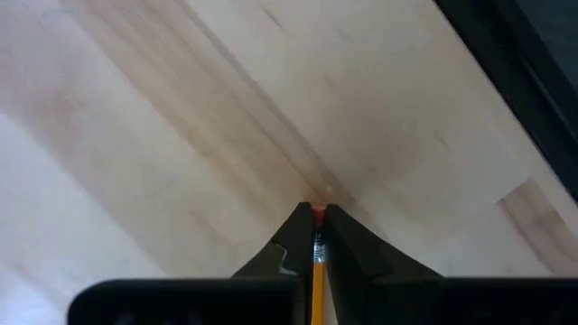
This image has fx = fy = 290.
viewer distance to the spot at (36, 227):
11.6 centimeters
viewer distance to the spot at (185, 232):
11.4 centimeters
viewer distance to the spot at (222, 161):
10.8 centimeters
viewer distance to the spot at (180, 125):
10.5 centimeters
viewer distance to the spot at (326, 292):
11.8 centimeters
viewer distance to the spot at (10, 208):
11.4 centimeters
